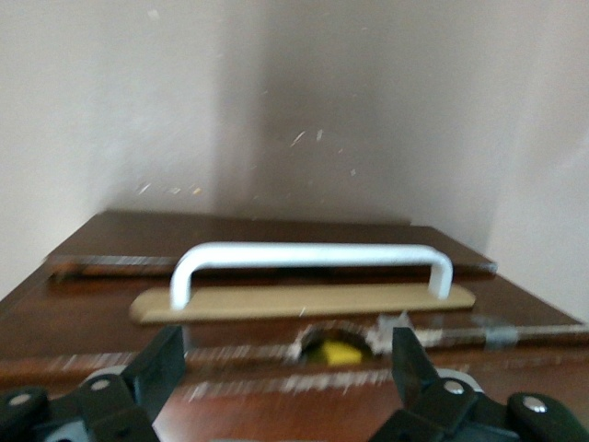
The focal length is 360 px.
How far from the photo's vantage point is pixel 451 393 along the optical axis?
10.2 cm

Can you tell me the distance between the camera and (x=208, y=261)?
191mm

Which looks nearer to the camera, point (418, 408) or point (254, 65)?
point (418, 408)

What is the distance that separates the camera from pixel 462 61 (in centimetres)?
34.4

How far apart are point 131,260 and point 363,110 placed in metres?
0.242

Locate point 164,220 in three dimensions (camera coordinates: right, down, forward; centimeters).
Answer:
(-11.7, -0.4, 31.2)

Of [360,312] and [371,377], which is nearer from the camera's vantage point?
[371,377]

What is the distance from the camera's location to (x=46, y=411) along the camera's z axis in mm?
99

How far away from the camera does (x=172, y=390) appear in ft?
0.424

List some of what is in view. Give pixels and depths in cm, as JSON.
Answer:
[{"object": "yellow block", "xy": [333, 350], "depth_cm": 18.1}]

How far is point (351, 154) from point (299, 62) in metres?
0.097

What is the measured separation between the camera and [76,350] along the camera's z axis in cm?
15.8

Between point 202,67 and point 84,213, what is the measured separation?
0.163 m

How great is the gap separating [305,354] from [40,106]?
282mm

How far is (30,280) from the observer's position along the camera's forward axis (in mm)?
216

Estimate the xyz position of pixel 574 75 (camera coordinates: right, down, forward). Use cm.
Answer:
(29.3, -15.7, 37.4)

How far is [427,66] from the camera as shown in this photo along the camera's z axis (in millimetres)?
339

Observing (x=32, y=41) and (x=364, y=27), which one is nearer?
(x=32, y=41)
